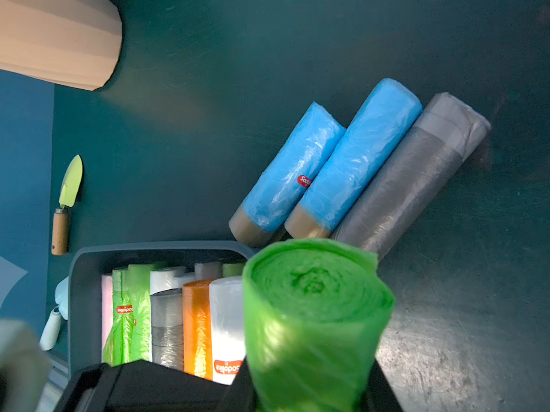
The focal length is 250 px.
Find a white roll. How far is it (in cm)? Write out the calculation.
Pixel: (161, 277)
Opposite edges: (149, 283), (184, 273)
Size in pixels = √((184 - 149)² + (283 - 273)²) = 36 px
Physical size ≈ 4.9 cm
Depth = focal length × physical size / size in pixels = 250 × 4.9 / 36 = 34.0 cm
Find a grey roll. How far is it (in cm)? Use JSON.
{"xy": [449, 130], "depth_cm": 18.3}
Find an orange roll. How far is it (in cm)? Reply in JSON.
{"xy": [196, 291], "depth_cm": 24.1}
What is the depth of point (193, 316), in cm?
24.0
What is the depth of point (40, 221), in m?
0.565
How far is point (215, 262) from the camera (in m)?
0.288
